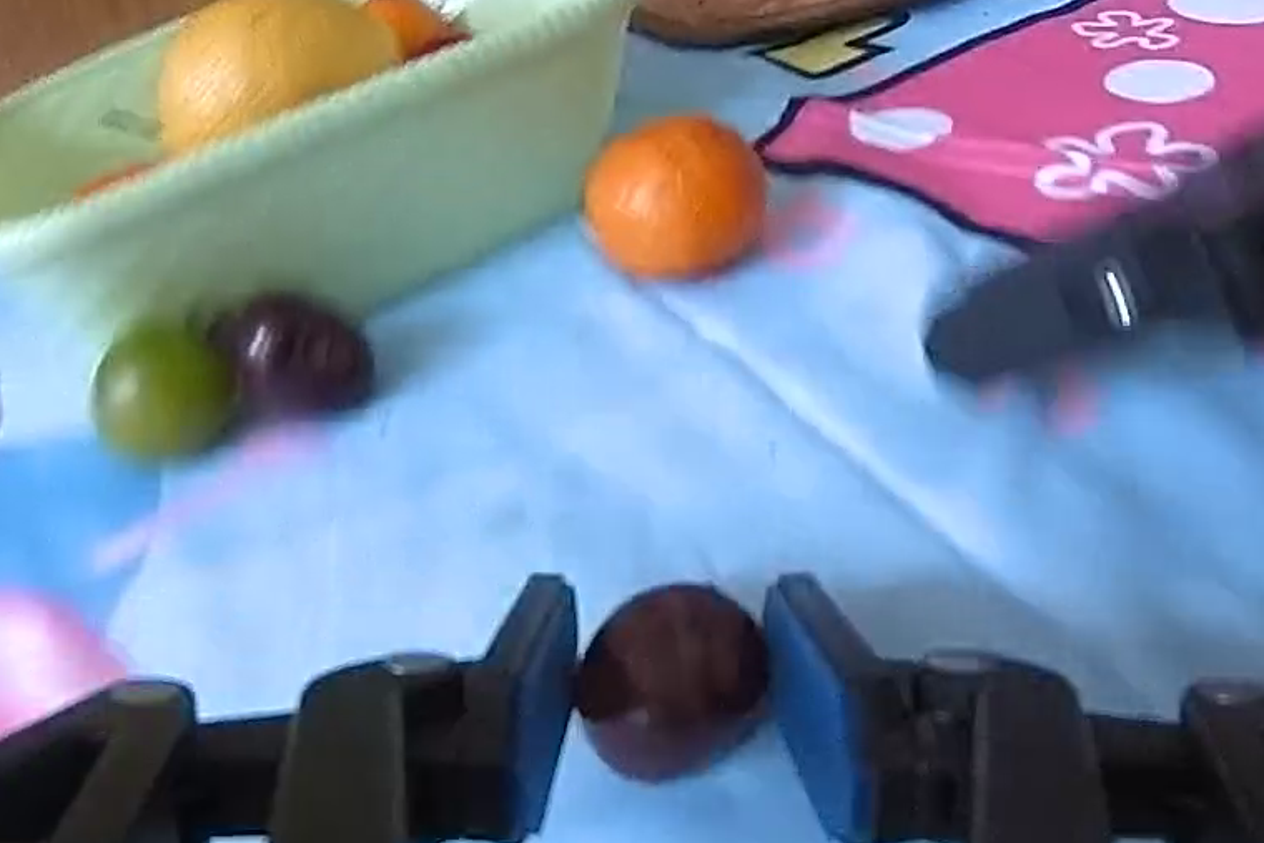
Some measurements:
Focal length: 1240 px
Is the dark plum at column 672, row 702 small enough across to fit a 4.5 centimetres opening? Answer yes or no. yes
Tell me the distance between the camera and the dark plum at column 672, row 702. roughly 14.1 centimetres
How far is it from the large orange at column 270, row 62 over to the dark plum at column 672, row 702? roughly 21.0 centimetres
Farther one, the cartoon blanket at column 494, row 474 or the large orange at column 270, row 62? the large orange
